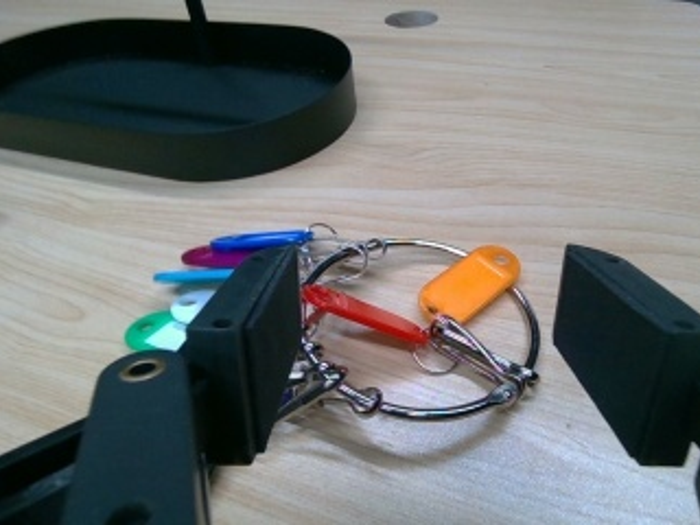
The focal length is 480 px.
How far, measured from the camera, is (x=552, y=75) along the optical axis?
323mm

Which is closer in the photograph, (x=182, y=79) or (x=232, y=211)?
(x=232, y=211)

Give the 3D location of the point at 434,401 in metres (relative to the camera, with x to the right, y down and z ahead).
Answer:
(0.028, 0.046, 0.156)

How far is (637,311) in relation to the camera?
0.235 ft

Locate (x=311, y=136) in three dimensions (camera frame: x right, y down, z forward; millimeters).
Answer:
(-21, -70, 269)

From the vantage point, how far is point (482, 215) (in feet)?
0.729

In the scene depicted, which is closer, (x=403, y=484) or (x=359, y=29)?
(x=403, y=484)

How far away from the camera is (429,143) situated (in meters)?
0.274

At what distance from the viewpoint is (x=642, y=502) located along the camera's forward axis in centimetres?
12.5

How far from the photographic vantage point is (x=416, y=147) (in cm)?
27.2

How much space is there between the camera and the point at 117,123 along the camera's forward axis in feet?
1.084

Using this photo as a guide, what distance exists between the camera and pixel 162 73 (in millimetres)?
387

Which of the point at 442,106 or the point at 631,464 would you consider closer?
the point at 631,464

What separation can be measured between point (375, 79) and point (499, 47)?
110mm

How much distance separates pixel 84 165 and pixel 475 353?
10.18 inches

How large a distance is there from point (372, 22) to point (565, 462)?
41.1cm

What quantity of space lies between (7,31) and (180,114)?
311 mm

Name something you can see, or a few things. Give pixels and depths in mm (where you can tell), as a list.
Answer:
- black oval tray (156,143): 258 mm
- orange tag (469,283): 181 mm
- small grey disc (410,20)
- red tag (362,313): 160 mm
